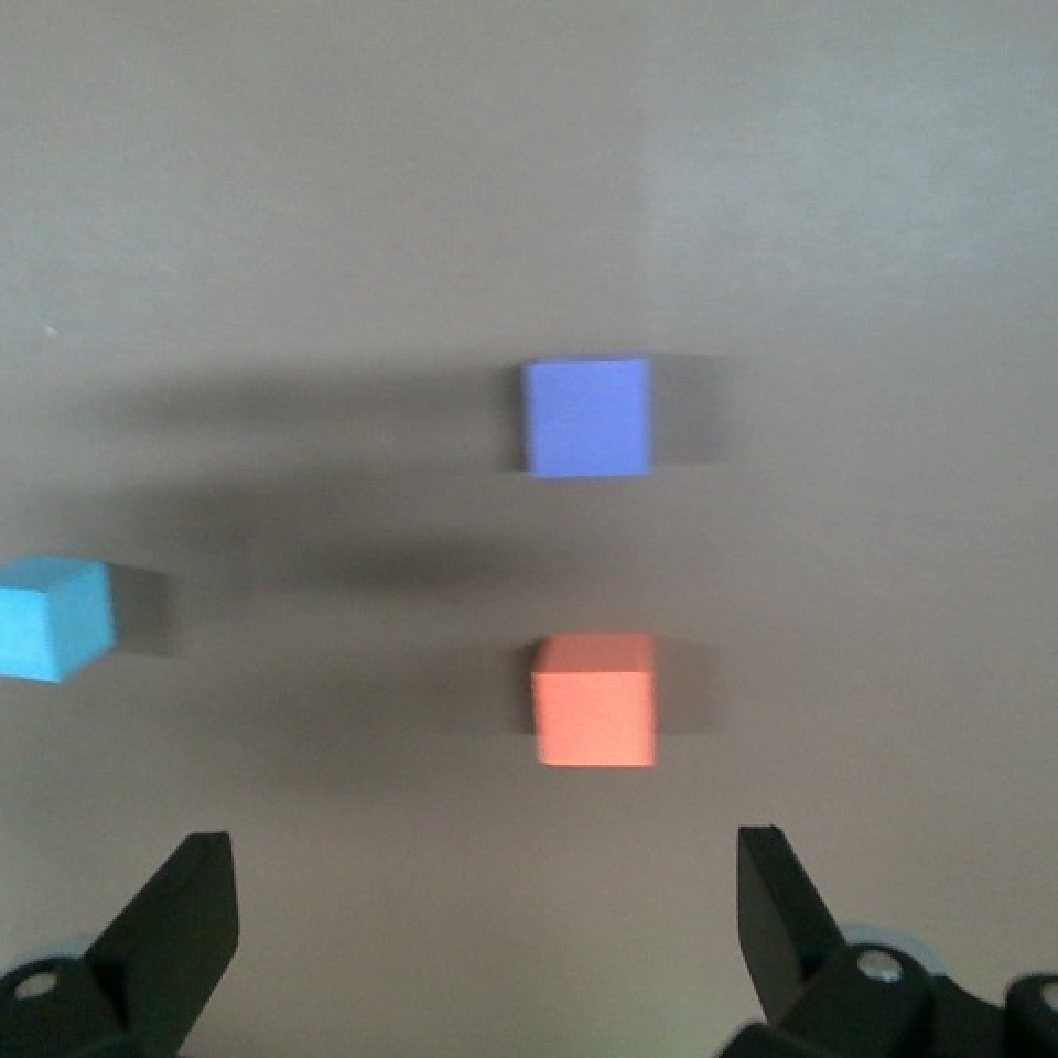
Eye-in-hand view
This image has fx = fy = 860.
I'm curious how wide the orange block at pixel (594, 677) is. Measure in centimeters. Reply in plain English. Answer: roughly 6.9 centimetres
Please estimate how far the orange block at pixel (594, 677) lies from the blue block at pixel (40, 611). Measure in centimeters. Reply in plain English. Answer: Estimated: 34.1 centimetres.
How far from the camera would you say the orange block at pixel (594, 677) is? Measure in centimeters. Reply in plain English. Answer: Close to 48.9 centimetres.
